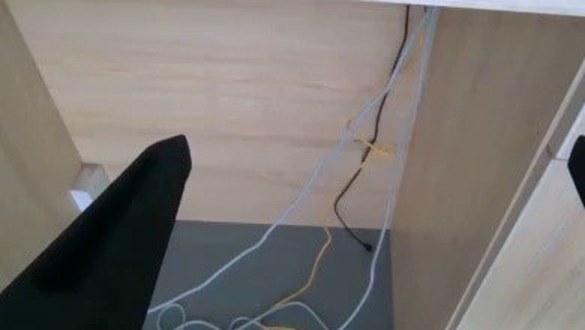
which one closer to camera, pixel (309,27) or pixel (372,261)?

Pixel (309,27).

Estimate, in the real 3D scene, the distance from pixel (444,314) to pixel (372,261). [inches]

Approx. 22.6 inches.

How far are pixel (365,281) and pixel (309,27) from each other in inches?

Approx. 24.7 inches.

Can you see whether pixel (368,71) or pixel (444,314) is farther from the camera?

Pixel (368,71).

